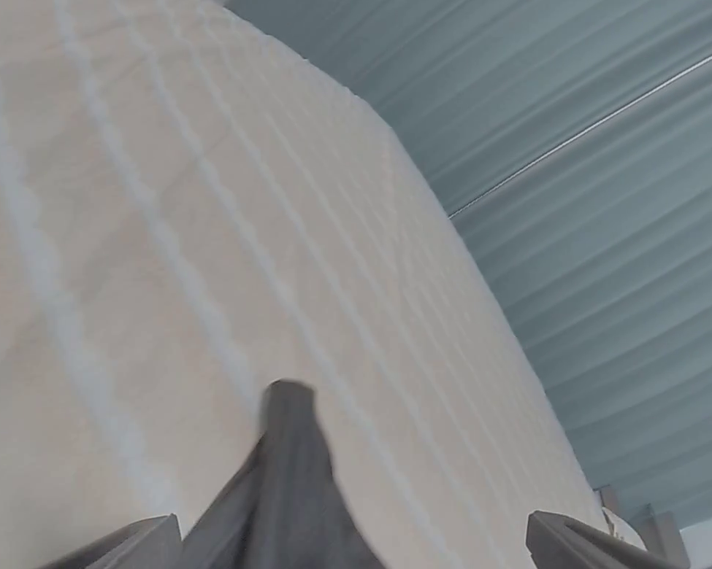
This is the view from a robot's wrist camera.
1. what is the distance from camera to the surface at [331, 157] minus the distance to the surface at [41, 438]
I need it in centimeters. Just the number.
44.0
2. Farther one, the surface at [91, 230] or the surface at [549, 564]?
surface at [91, 230]
3. What's the length of the vector from the surface at [41, 438] to the surface at [625, 403]? I need it in centimeters. Just the number.
170.8
4. Which is the closer of the two, the surface at [231, 28] or the surface at [16, 176]?
surface at [16, 176]
5. What depth would a depth sensor at the camera report for the surface at [625, 403]? I need it in centimeters. Just the number.
126.7
6. dist the surface at [16, 176] to the surface at [331, 157]? I need it in centimeters. Just the number.
44.0
